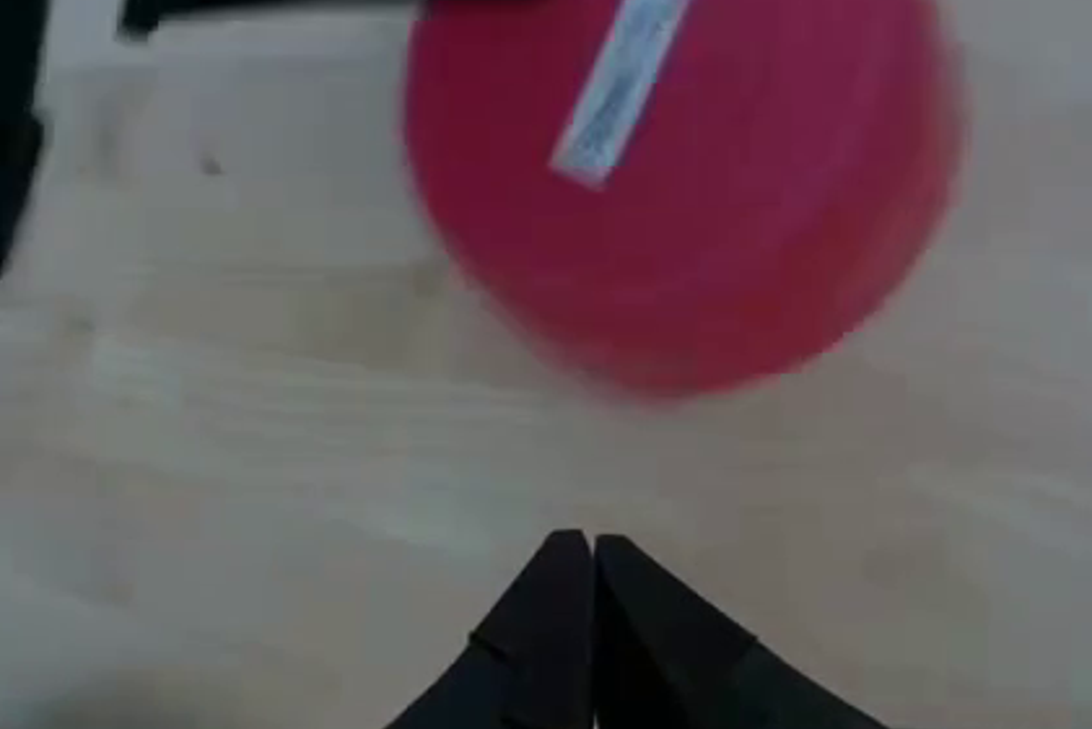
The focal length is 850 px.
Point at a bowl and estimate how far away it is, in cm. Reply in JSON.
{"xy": [670, 169], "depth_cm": 16.4}
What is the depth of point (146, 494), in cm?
25.7
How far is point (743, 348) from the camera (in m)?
0.176
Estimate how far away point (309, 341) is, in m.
0.236
